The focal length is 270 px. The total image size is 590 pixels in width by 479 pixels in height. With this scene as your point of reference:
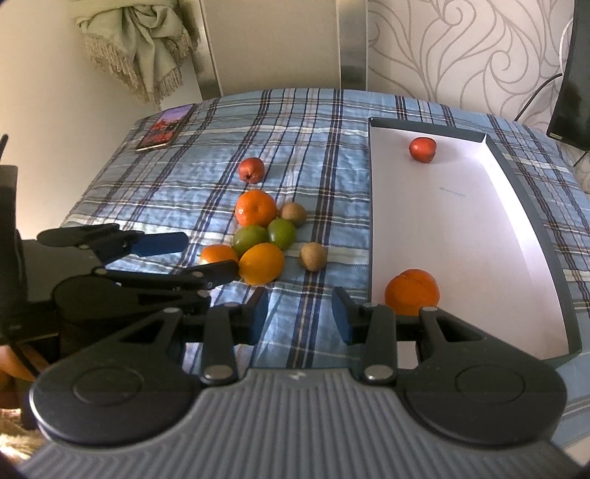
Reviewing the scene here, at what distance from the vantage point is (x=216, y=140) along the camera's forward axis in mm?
400

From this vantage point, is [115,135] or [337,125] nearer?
[337,125]

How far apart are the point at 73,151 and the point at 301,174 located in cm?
47.9

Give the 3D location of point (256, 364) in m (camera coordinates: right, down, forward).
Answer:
(-0.030, 0.095, 0.173)

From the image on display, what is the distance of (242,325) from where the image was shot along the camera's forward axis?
0.089 meters

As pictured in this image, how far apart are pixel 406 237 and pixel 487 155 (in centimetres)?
19.4

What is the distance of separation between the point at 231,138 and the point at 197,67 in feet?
0.989

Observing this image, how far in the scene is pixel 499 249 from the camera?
218 millimetres

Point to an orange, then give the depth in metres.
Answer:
(412, 291), 0.167 metres

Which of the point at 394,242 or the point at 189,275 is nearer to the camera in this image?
the point at 189,275

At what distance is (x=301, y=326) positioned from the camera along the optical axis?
19.1cm

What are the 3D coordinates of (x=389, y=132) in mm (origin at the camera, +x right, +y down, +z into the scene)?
(118, -126, 331)

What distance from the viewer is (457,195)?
273 millimetres

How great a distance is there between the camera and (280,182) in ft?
1.034

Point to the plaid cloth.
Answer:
[332,177]

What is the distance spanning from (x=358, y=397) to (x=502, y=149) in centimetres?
45.4

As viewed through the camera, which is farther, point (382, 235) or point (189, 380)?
point (382, 235)

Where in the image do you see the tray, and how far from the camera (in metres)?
(531, 228), 0.198 metres

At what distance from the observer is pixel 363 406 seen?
4.5 cm

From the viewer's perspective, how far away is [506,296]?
185 millimetres
